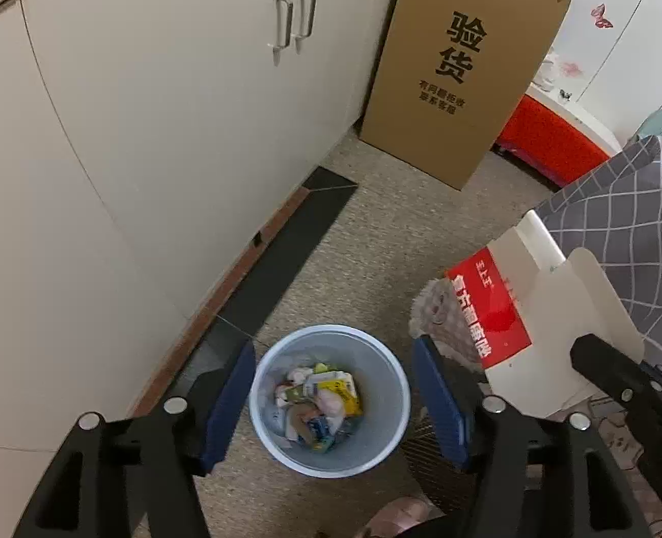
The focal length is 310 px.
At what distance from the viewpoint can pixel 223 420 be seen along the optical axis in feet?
0.259

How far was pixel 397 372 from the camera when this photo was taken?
47.8 centimetres

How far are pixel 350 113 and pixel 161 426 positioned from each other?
3.450ft

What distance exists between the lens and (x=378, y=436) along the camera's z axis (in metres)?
0.484

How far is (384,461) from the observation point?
2.069 ft

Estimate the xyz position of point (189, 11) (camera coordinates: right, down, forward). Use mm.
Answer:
(-156, -279, 228)

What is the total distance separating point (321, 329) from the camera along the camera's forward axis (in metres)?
0.500

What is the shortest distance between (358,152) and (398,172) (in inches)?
6.51

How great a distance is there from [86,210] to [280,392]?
0.506 meters

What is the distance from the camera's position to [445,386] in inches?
3.42

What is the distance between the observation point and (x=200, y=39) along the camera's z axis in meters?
0.273

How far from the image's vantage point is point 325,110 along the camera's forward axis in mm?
753

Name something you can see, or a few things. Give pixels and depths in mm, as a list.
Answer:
- round pale blue trash bin (381, 392): 543 mm
- tall brown cardboard box (462, 55): 686 mm
- speckled floor (381, 239): 922 mm

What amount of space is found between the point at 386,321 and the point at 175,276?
526 mm

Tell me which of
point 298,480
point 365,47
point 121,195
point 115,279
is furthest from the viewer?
point 365,47

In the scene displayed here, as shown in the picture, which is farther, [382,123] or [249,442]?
[382,123]

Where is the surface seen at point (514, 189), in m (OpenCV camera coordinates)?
(0.794, -0.341, 1.157)

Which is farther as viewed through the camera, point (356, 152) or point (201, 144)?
point (356, 152)
